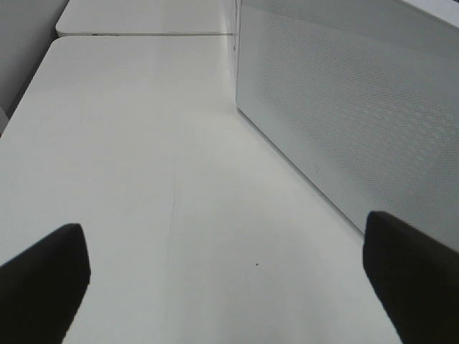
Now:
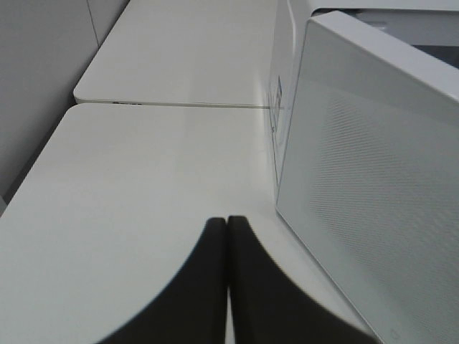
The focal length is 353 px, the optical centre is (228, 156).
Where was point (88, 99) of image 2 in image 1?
[70, 32]
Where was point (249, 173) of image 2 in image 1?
[215, 84]
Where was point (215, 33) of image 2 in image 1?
out of view
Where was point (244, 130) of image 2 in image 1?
[211, 52]
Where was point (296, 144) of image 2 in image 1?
[245, 39]
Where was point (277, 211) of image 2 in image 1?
[237, 108]
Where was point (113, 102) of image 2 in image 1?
[93, 34]
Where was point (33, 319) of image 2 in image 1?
[46, 187]
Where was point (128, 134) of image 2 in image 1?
[109, 59]
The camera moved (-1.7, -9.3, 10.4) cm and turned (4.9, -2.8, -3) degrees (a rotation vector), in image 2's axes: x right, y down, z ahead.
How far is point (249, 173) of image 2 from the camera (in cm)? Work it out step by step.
Match in image 1: (215, 84)
Lens distortion: small
With the camera's turn undone = (215, 84) rotated by (-4.9, 2.8, 3) degrees = (235, 115)
Parallax in y = 115 − 173 = -58 px
Pixels from centre = 115 − 156 = -41 px
Depth = (focal length × move down − pixels from centre × move ahead) ÷ parallax = (353 × (-9.3) − (-41) × 10.4) ÷ (-58) = (-3282.9 − (-426.4)) ÷ (-58) = -2856.5 ÷ (-58) = 49.2 cm
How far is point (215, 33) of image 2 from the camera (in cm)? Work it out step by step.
Match in image 1: out of view, so can't triangulate
Depth ≈ 80.8 cm
